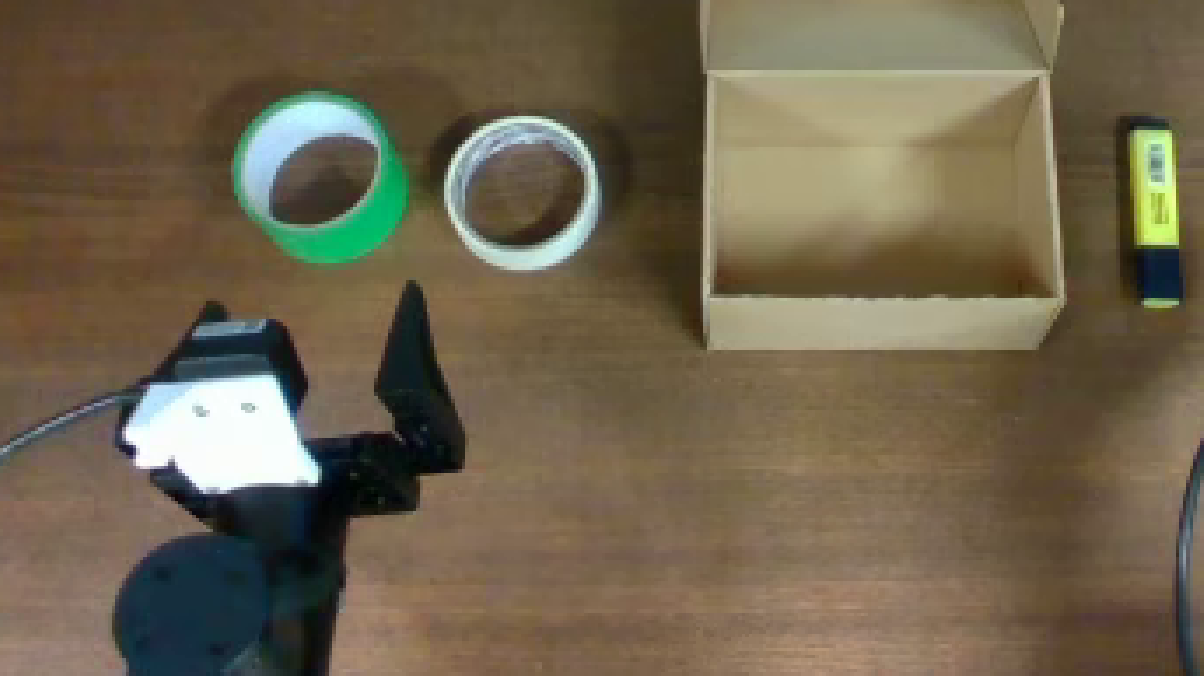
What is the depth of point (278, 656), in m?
0.61
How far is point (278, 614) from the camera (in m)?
0.60
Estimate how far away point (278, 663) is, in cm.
60.9
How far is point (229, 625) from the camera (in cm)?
58.1
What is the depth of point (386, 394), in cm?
69.7
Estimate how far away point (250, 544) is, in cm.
59.9
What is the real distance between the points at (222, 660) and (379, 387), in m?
0.15
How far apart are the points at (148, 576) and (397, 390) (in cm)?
13.5
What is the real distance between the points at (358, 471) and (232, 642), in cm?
12.5
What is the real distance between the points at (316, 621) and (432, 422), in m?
0.10
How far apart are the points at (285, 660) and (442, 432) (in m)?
0.13
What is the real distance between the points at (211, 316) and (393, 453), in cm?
11.8
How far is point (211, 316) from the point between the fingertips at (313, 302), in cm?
4.9
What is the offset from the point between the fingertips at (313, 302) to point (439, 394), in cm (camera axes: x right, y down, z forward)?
6.6, 4.0, -2.3
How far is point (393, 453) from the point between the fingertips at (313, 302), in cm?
9.0
